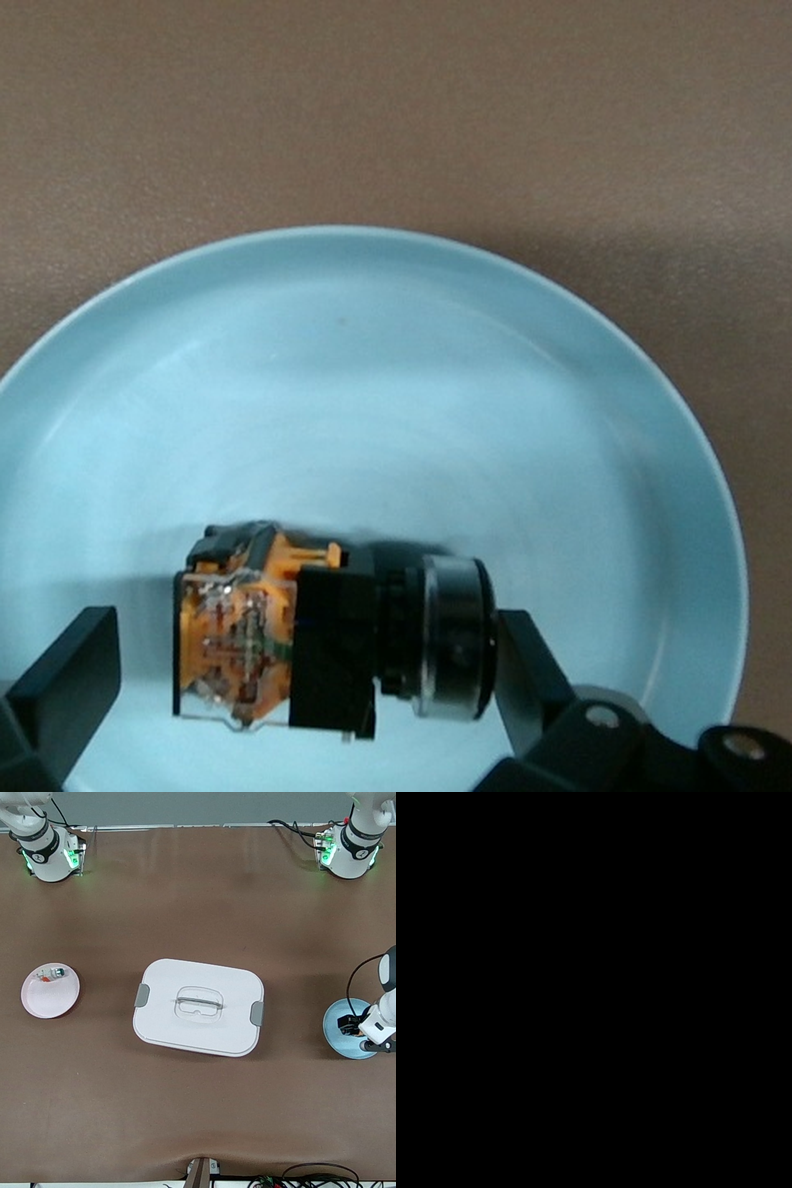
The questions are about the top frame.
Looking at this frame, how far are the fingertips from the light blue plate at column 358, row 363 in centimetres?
7.5 cm

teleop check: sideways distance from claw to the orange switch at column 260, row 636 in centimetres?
left by 0.8 cm

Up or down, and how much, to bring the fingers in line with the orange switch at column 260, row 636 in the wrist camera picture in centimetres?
up by 1.7 cm

